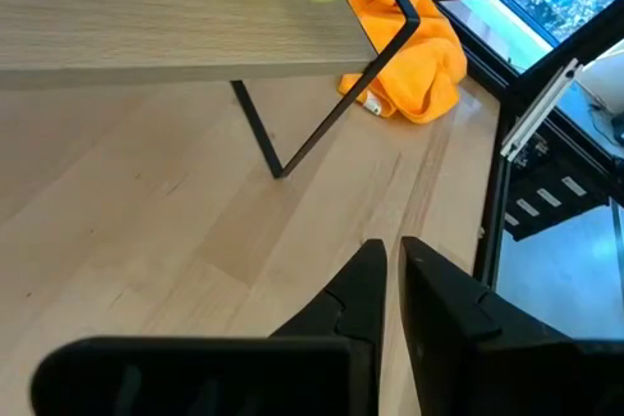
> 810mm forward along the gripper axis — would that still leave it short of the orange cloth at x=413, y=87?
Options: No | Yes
No
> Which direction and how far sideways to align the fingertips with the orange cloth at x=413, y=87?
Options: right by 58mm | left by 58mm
right by 58mm
